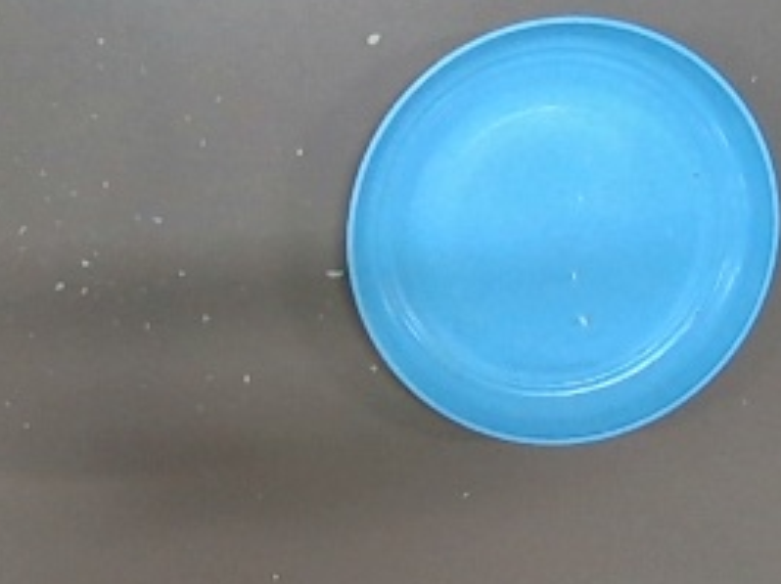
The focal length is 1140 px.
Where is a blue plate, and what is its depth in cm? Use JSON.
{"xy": [562, 203], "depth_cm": 54.0}
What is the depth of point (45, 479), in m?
0.577
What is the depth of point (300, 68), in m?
0.528
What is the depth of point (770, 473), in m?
0.581
